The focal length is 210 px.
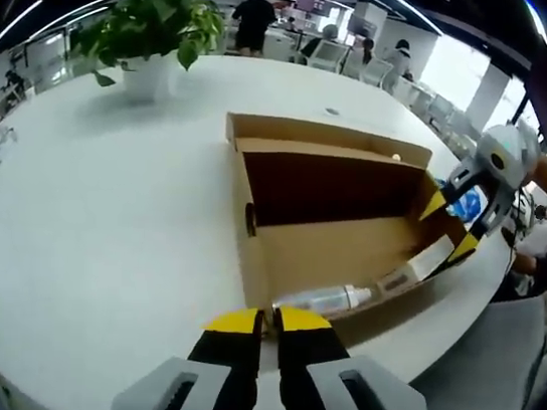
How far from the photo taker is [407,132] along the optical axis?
63.7cm

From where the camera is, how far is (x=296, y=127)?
1.151ft

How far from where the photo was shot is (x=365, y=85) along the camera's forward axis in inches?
38.23

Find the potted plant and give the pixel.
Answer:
(146,26)

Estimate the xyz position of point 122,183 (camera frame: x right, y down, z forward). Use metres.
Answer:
(-0.216, -0.033, 0.247)

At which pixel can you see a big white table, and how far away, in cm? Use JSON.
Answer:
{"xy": [90, 226], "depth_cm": 19.4}

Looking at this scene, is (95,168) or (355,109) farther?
(355,109)

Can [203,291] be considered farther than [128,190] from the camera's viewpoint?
No

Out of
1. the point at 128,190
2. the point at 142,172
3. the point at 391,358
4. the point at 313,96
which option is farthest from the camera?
the point at 313,96

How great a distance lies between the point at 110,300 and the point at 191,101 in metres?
0.441

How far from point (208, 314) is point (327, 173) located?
0.195 meters

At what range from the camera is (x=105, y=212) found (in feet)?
0.695

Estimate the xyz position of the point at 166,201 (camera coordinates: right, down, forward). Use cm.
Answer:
(-13.5, -0.5, 24.5)

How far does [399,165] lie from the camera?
0.834ft

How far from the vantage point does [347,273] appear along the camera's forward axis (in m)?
0.231

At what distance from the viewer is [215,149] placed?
32.8cm

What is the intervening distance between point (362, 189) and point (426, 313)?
20.4 cm

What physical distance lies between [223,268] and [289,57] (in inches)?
127.04

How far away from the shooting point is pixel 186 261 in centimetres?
20.3
